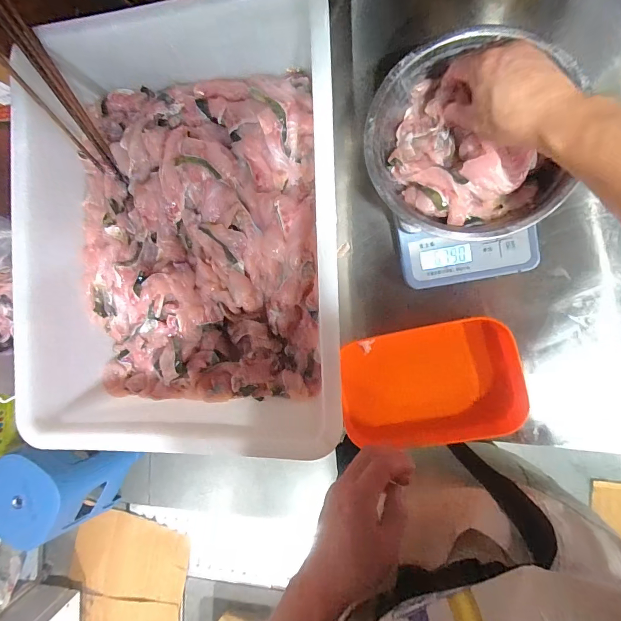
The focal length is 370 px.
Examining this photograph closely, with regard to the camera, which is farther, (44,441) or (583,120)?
(44,441)

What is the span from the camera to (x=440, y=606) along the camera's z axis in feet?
0.85

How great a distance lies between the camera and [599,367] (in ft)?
1.57

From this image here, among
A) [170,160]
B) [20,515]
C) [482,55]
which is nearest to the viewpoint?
[482,55]

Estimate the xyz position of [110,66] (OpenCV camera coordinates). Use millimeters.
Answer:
(-263, -321, 470)

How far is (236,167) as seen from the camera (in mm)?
468

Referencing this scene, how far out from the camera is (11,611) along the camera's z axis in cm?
120.1

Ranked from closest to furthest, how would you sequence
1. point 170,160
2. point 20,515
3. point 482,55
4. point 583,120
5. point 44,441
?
point 583,120 < point 482,55 < point 44,441 < point 170,160 < point 20,515

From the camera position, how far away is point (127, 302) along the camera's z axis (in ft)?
1.65

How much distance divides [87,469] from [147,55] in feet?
3.85

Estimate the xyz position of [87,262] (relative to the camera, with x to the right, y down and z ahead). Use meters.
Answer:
(-0.308, -0.066, 0.494)

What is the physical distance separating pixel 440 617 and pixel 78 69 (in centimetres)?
66.8

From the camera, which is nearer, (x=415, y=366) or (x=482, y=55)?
(x=482, y=55)

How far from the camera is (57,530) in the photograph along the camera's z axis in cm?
109.6

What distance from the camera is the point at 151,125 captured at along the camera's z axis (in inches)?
19.30

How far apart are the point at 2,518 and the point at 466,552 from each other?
1.38 metres

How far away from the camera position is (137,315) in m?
0.52

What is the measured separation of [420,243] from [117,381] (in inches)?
18.37

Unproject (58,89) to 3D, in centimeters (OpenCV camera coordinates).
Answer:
(-31.2, -27.3, 43.9)

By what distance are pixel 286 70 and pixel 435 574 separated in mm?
580

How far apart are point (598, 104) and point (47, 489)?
1.44m

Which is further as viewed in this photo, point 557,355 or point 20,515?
point 20,515

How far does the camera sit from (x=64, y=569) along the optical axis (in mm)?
1420
